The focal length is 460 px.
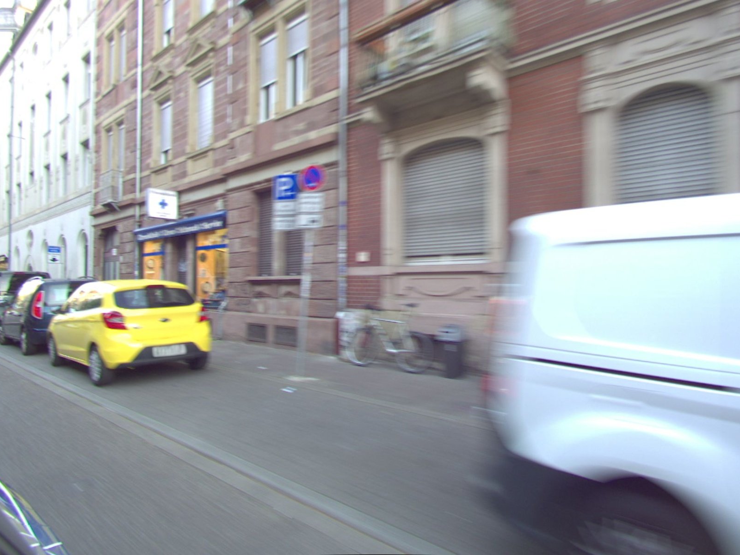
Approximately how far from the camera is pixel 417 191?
26.1ft

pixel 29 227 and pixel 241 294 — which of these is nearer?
pixel 241 294

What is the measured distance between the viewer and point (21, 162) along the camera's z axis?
91.3ft

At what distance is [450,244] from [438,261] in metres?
0.38

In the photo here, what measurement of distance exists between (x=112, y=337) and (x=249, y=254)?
14.8 feet

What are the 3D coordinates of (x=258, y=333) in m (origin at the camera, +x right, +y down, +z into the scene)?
(-2.49, 1.23, 10.49)

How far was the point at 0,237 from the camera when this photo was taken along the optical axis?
102ft

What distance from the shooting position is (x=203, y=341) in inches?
293

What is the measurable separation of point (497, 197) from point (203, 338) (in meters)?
5.04

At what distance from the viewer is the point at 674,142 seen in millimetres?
5373

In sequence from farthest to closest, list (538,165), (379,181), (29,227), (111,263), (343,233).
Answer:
(29,227) → (111,263) → (343,233) → (379,181) → (538,165)

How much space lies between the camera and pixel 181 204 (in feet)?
44.3

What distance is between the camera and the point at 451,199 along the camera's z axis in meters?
7.51

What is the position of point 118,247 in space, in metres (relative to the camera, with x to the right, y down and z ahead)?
(-8.82, -1.04, 16.43)

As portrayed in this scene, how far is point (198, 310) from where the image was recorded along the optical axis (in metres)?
7.60

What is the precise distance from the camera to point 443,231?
759cm

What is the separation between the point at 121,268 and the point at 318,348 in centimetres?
1067

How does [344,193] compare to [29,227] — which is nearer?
[344,193]

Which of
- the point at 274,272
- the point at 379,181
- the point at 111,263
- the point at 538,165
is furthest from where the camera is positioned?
the point at 111,263

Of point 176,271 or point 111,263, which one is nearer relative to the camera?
point 176,271

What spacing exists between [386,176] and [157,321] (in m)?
4.37

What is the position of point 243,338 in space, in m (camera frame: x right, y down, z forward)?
(-2.94, 1.39, 10.87)

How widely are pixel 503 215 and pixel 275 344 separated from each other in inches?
221
